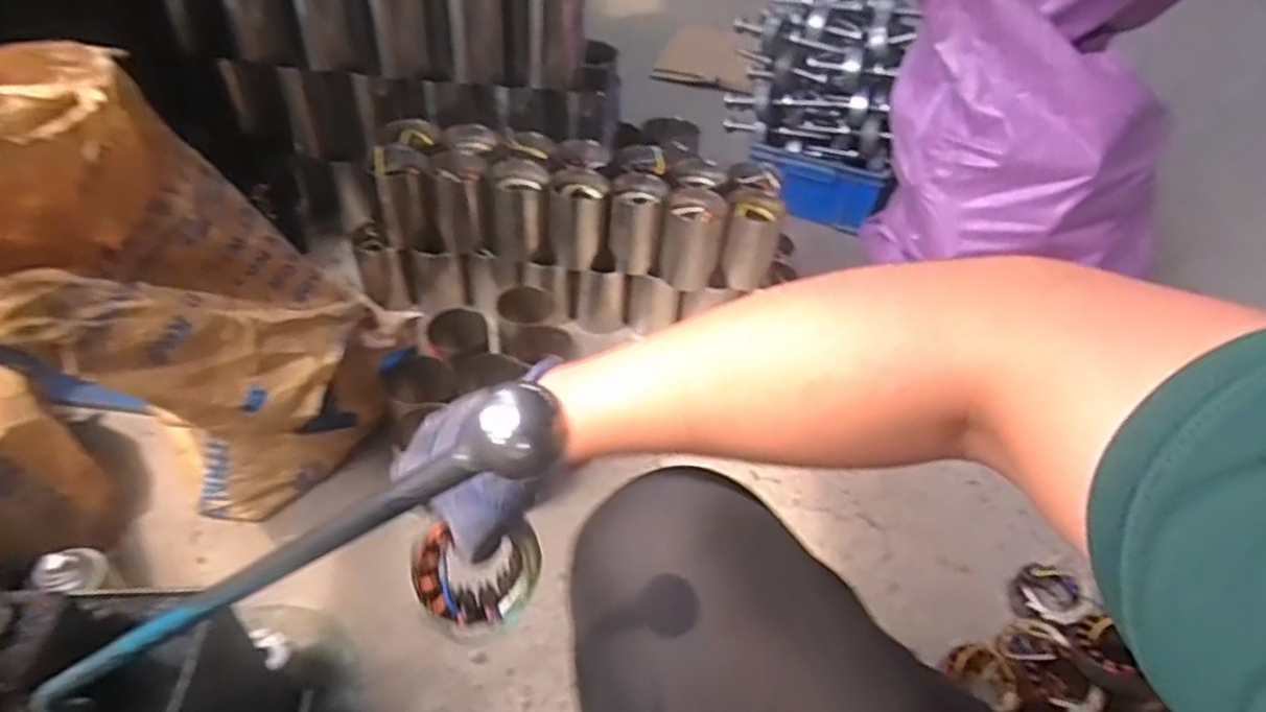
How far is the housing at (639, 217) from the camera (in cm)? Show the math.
Edge pixels: (644, 173), (623, 272)
Actual size ≈ 16.2 cm
Apparent size = √((644 − 623)² + (272 − 173)²) = 101 px
Focal length ≈ 730 px
Distance from the camera = focal length × actual size / apparent size = 730 × 16.2 / 101 = 117.1 cm
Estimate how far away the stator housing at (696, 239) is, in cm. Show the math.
Edge pixels: (700, 188), (680, 291)
Actual size ≈ 16.7 cm
Apparent size = √((700 − 680)² + (291 − 188)²) = 105 px
Distance from the camera = focal length × actual size / apparent size = 730 × 16.7 / 105 = 116.1 cm
